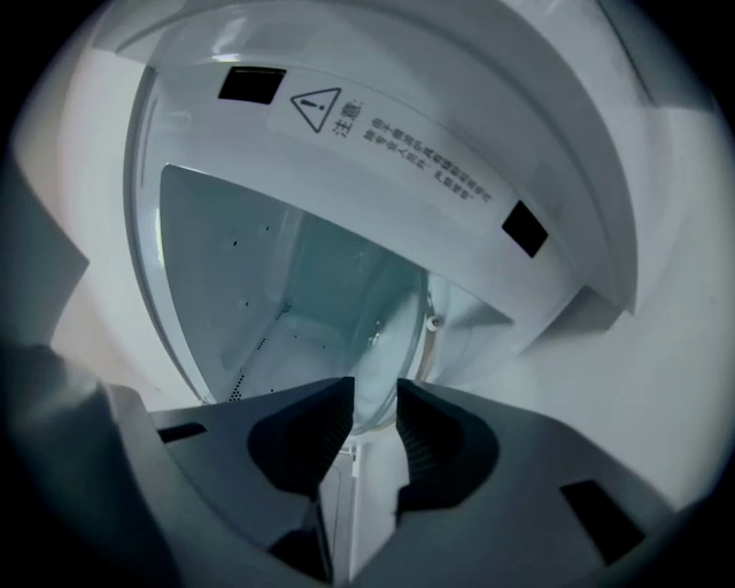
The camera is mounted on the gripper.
[request] what depth is the point at [283, 271] at
Answer in a sentence.
[reply] Seen from the camera, the point at [283, 271] lies at a depth of 278 mm.
[request] Distance of the point at [530, 283] from the lens? Answer in a sentence.
[reply] The camera is separated from the point at [530, 283] by 62 mm.
[request] Is the camera closer to the point at [498, 277] than to the point at [257, 326]? Reply YES or NO.
[reply] YES
[request] I need to know: is the point at [270, 356] over 130 mm from the camera? Reply YES or NO.
[reply] YES
[request] Does the point at [509, 380] or the point at [362, 436] sit farther from the camera? Answer in a sentence.
[reply] For the point at [509, 380] versus the point at [362, 436], the deeper object is the point at [362, 436].
